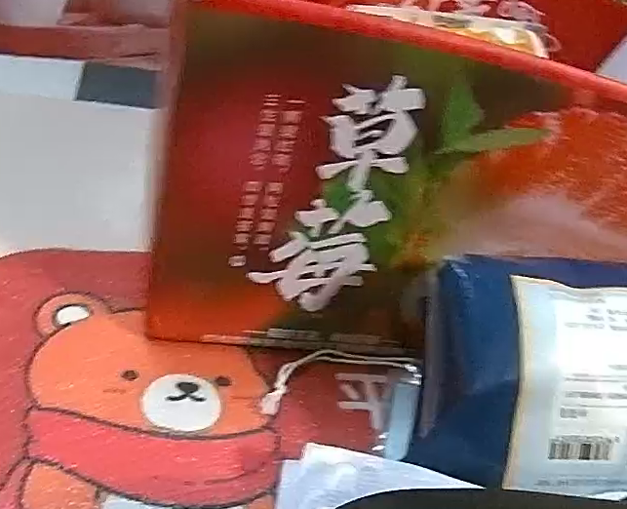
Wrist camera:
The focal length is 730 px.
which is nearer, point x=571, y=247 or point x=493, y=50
point x=493, y=50
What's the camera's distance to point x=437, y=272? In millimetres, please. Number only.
222
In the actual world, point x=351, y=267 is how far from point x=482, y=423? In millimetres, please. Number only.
67
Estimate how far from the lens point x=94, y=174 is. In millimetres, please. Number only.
327
